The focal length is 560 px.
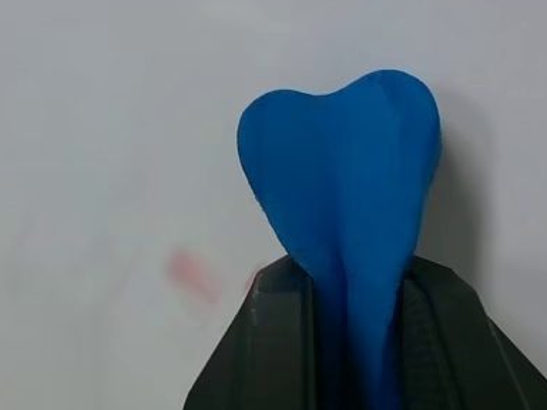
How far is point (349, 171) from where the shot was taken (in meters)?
0.093

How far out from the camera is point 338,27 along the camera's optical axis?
11.3cm

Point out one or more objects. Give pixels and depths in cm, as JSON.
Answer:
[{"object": "blue eraser", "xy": [348, 177], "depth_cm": 9.3}]

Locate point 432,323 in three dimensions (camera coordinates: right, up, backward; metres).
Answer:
(0.021, -0.016, -0.073)

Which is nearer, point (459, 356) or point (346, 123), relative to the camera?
point (459, 356)

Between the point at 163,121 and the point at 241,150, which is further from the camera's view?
the point at 163,121

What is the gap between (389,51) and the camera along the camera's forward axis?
10.9 centimetres

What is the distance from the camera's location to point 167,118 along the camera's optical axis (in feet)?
0.447

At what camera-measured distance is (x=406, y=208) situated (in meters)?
0.088

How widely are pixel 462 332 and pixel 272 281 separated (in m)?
0.028

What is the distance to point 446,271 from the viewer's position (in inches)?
3.41

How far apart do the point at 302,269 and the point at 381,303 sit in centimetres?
1.3

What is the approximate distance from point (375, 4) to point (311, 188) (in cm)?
4.2

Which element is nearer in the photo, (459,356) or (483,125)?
(459,356)

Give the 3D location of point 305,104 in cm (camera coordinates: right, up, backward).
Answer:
(0.6, 1.8, -10.1)

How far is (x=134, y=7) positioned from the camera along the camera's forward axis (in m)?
0.133

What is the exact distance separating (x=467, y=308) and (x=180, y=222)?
81 mm

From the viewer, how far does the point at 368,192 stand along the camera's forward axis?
3.52 inches
